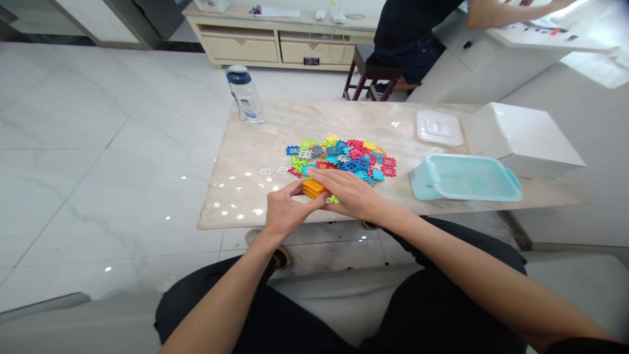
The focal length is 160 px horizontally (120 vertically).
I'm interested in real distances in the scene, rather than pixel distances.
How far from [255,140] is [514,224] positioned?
1571 millimetres

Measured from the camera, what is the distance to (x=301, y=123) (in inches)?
25.06

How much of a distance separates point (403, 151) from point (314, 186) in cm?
48.1

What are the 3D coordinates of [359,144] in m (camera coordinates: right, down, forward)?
(0.168, -0.158, 0.574)

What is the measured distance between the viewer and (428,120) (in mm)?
686

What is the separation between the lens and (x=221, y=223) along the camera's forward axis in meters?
0.446

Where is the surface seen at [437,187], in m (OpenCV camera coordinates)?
(0.323, 0.036, 0.401)

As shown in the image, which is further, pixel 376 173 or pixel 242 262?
pixel 376 173

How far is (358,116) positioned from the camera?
0.688 metres

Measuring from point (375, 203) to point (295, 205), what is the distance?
135 mm

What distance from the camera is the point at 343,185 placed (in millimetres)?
266

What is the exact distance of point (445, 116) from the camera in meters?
0.716

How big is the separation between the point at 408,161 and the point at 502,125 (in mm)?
361

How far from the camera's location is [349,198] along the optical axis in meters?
0.259

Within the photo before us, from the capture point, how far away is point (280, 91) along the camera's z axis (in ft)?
4.743

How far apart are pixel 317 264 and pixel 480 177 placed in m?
0.822

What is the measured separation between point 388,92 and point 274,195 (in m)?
1.319

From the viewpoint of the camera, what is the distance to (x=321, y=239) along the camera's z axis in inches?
63.20

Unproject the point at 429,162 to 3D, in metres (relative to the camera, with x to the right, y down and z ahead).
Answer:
(0.326, -0.053, 0.430)
